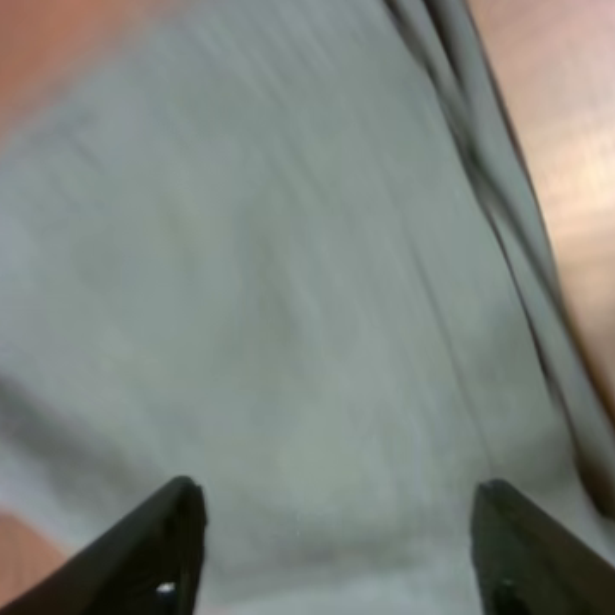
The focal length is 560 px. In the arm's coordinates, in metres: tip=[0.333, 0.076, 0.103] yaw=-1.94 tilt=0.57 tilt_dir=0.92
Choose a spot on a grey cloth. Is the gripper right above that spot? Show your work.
Grey cloth: at (225, 294)
Where the gripper would land: (514, 331)
Error right in the picture ≈ -0.131 m
Error up in the picture ≈ -0.007 m (measured parallel to the ground, though from here the point appears above the landing spot)
Picture right, in the arm's axes = (cos(yaw), sin(yaw)) = (cos(-1.94), sin(-1.94)) = (-0.361, -0.933)
Picture up, in the arm's axes = (-sin(yaw), cos(yaw)) = (0.933, -0.361)
Move = error right × picture right + error up × picture up = -0.131 × (-0.361, -0.933) + (-0.007) × (0.933, -0.361) = (0.041, 0.125) m
New position = tip + move = (0.333, 0.076) + (0.041, 0.125) = (0.374, 0.201) m
Length of the move = √(0.041² + 0.125²) = 0.132 m
Lined up (within 0.02 m)? 0.132 ≥ 0.02, so no
